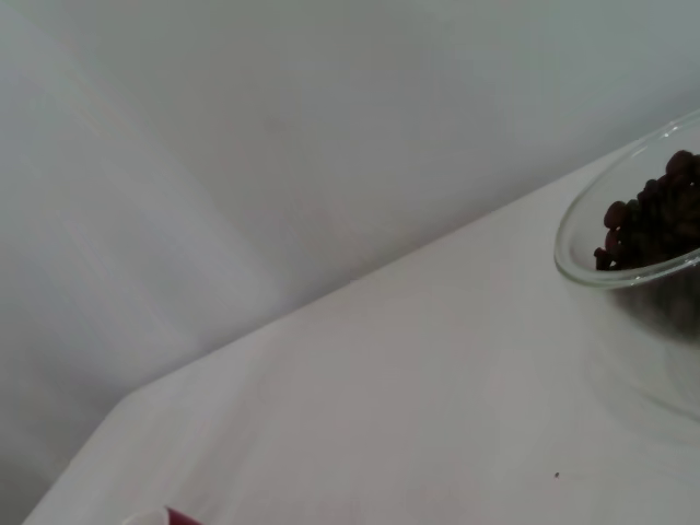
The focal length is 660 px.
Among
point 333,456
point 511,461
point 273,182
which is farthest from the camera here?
point 273,182

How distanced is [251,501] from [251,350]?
0.804 feet

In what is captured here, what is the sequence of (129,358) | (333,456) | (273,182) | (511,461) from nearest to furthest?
(511,461), (333,456), (273,182), (129,358)

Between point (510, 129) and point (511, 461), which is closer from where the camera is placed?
point (511, 461)

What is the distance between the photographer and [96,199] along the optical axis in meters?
0.64

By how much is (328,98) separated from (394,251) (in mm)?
144

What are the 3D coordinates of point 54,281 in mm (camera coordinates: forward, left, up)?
(745, 338, -20)

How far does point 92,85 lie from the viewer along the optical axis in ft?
1.82

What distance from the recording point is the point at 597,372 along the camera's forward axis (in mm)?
294

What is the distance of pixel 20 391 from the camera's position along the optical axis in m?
0.93

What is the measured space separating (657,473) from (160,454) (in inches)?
19.98

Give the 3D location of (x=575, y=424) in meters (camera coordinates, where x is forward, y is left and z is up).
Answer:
(0.281, -0.092, -0.068)

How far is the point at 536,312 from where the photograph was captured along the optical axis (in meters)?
0.36

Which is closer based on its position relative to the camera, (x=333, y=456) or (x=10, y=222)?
(x=333, y=456)

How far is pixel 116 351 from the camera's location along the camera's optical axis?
800 millimetres

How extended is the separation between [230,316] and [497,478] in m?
0.45

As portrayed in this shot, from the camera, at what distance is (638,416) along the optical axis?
26.1cm

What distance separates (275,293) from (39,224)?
25.9 centimetres

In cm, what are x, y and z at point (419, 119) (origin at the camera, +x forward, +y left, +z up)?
(48.3, -4.5, 10.5)

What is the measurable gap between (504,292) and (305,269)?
0.26m

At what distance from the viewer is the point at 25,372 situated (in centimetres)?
89.5

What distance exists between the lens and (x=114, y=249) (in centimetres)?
68.2
